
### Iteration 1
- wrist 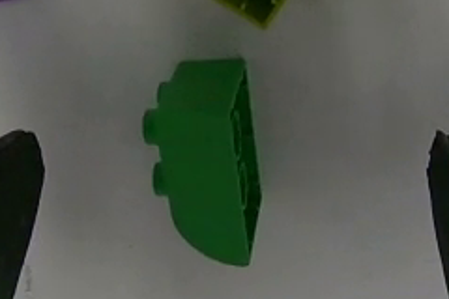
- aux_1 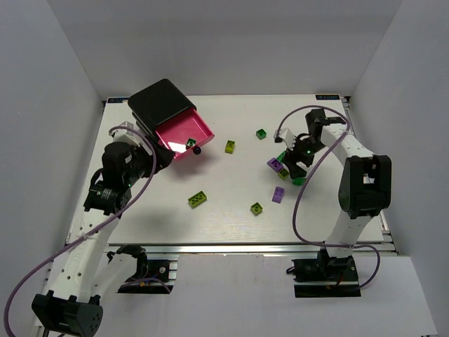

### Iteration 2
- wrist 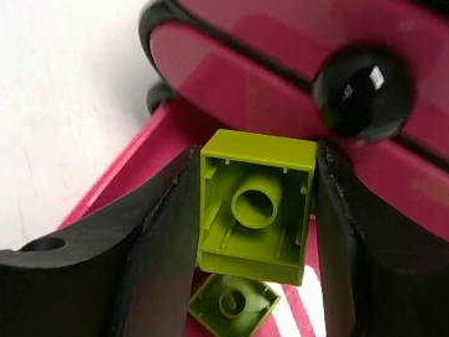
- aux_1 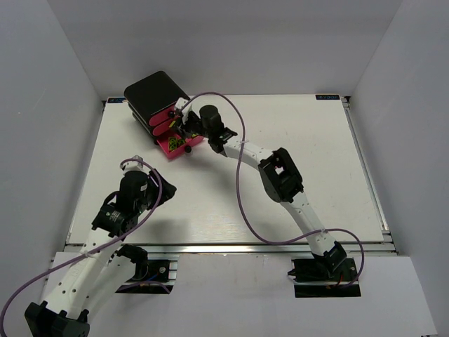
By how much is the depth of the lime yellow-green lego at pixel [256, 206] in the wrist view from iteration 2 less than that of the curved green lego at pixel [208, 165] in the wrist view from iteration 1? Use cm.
5 centimeters.
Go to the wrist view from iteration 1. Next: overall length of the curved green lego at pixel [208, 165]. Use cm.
About 5 centimeters.
